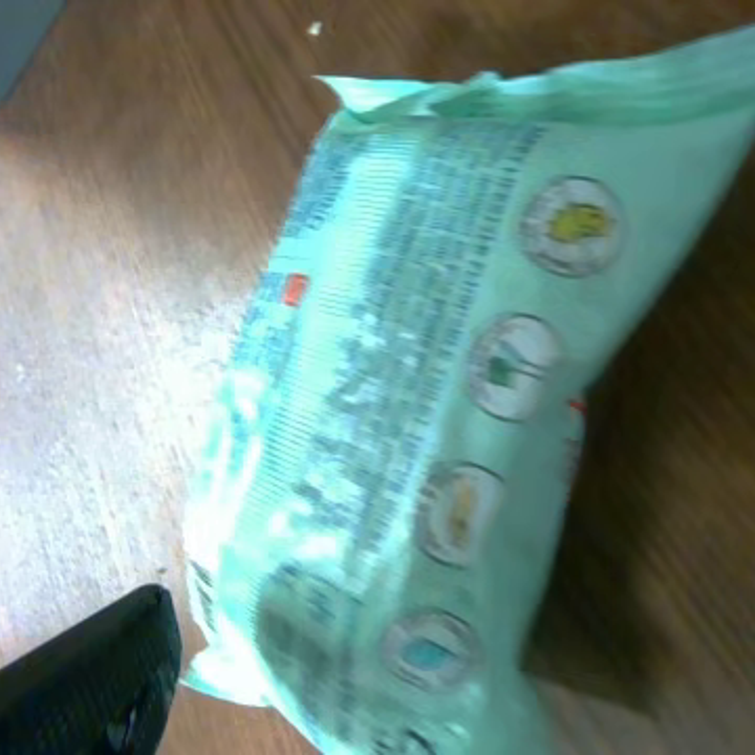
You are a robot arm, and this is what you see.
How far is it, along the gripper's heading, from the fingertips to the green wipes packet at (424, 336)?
Approx. 1.4cm
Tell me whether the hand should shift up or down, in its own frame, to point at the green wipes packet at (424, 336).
Up
